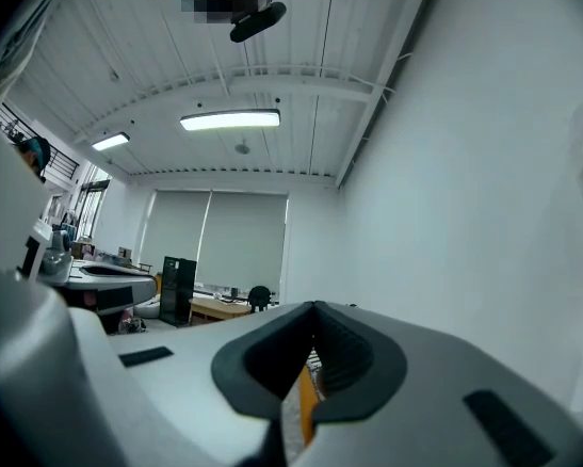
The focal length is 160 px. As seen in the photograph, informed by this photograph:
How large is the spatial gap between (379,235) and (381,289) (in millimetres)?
553

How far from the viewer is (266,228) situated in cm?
345.8

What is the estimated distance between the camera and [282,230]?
3.42 m

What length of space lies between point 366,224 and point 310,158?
1664 mm

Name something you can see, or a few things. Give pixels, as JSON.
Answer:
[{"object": "white wall", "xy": [481, 218]}]

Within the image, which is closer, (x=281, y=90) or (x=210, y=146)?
(x=281, y=90)

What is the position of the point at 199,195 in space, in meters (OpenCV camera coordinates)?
(-2.302, -0.908, 3.754)

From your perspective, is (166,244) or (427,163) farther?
(166,244)

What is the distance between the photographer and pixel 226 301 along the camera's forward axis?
274.5 cm

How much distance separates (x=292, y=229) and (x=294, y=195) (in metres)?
0.75

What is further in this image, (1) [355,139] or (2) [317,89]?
(1) [355,139]

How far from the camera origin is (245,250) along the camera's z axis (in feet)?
11.16

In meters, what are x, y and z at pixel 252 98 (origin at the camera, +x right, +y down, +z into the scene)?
(-0.547, -1.670, 1.639)

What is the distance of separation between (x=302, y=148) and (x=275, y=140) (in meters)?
0.48

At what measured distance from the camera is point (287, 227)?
3258 millimetres

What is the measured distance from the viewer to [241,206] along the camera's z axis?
3.61 m

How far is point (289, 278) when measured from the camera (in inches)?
120.33

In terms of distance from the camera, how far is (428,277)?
2.494 ft
